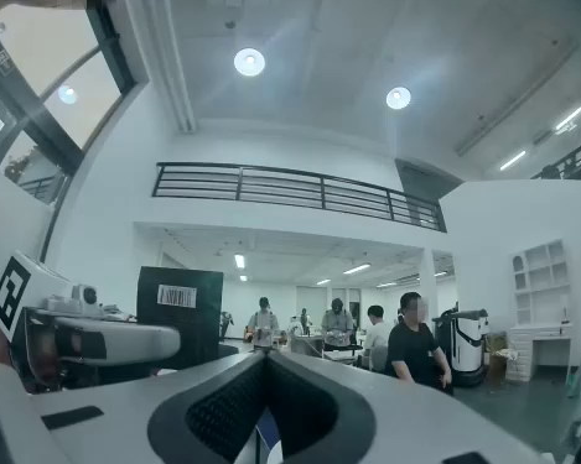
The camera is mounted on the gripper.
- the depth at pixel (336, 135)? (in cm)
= 475
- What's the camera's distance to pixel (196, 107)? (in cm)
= 398
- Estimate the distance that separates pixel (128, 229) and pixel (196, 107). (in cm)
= 346
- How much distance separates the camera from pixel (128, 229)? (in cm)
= 258
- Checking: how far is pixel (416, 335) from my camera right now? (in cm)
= 149
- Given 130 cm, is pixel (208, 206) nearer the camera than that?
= No.
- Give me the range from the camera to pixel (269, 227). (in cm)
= 309
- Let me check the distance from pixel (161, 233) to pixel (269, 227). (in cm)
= 264
